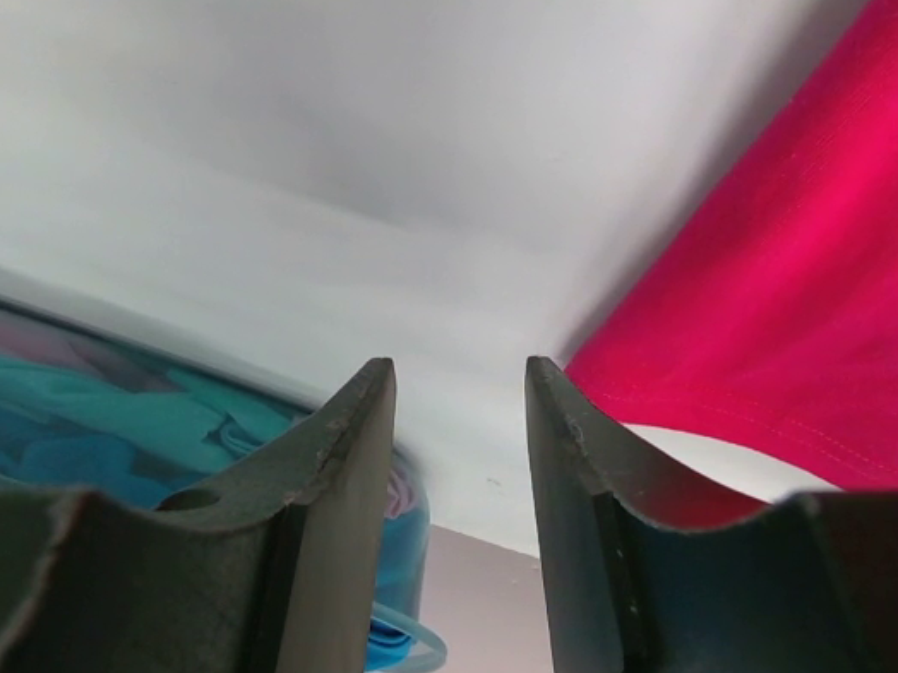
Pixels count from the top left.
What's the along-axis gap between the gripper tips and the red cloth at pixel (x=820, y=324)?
1.4 centimeters

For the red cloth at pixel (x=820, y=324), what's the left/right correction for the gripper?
8.7 centimeters right

